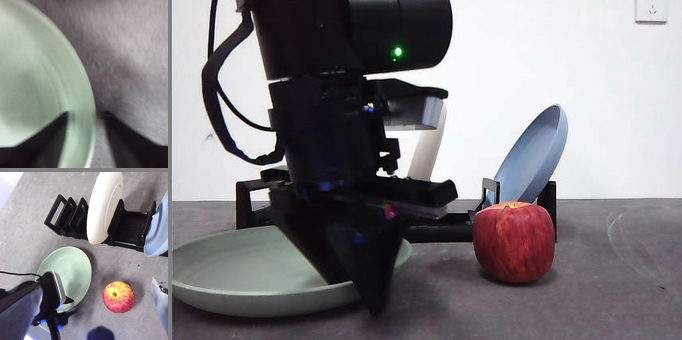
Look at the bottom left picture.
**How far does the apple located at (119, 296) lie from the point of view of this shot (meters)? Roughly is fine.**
Around 0.35 meters.

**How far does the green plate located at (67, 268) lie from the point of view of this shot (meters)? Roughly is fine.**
Around 0.51 meters.

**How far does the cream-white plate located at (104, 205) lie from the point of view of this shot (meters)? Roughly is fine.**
Around 0.33 meters.

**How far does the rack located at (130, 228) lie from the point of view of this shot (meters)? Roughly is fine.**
Around 0.47 meters.

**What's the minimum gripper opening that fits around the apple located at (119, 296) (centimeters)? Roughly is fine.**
roughly 7 centimeters

